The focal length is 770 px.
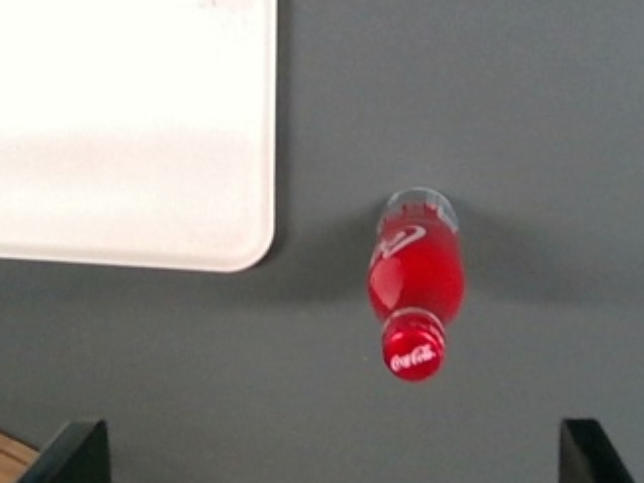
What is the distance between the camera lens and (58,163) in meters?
0.519

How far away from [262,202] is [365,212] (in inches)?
2.70

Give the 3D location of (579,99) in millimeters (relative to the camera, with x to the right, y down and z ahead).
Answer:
(163, -90, 468)

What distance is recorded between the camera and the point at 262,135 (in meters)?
0.497

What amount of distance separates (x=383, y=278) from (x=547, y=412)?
0.223 meters

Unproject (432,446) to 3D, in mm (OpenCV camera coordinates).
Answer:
(80, 147, 560)

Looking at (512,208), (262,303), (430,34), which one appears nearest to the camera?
(430,34)

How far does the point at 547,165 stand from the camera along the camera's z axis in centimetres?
48.4

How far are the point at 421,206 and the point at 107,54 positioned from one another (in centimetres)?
22.3

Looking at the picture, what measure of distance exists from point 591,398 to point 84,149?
38.7cm

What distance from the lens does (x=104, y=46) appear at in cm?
49.0

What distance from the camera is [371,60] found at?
0.475 m

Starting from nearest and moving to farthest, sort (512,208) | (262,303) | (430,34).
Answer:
(430,34), (512,208), (262,303)

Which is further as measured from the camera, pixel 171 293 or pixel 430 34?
pixel 171 293

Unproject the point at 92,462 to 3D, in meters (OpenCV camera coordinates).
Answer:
(-0.040, 0.038, 0.140)

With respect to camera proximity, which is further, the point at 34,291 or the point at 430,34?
the point at 34,291

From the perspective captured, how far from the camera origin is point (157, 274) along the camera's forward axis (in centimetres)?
53.9

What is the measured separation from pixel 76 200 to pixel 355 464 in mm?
272

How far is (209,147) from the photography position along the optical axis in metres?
0.504

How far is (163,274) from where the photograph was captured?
0.538 meters

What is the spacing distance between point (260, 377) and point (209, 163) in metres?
0.158

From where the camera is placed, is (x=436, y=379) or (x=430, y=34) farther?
(x=436, y=379)

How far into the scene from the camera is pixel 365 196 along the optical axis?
50.5cm
